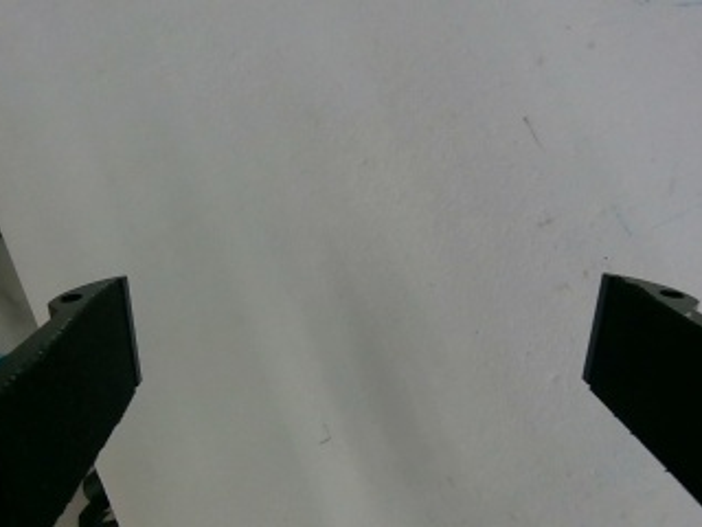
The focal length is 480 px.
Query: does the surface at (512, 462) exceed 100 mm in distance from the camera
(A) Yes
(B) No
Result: A
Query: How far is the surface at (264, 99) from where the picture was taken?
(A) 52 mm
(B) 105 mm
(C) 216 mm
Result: C
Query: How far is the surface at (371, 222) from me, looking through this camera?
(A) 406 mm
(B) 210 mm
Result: B
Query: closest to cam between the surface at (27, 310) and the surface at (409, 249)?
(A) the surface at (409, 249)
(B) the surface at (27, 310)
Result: A
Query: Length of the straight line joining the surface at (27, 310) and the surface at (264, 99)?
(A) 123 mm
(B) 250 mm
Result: B
